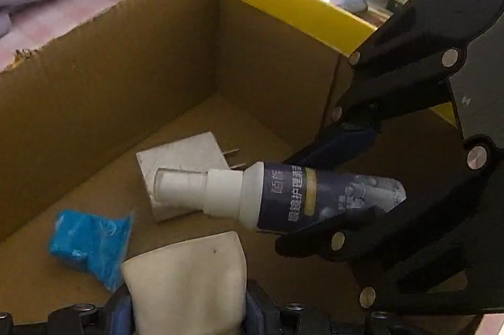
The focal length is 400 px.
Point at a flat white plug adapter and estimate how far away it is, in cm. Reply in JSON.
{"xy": [188, 151], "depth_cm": 24.2}
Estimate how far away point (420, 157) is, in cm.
18.5
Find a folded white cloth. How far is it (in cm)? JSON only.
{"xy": [185, 295], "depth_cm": 13.3}
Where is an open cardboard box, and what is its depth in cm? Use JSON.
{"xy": [64, 125], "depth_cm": 21.8}
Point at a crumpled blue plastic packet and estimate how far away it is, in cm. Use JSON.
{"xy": [90, 245], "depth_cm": 21.8}
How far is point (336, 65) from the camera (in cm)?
20.0
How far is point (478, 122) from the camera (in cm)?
9.6
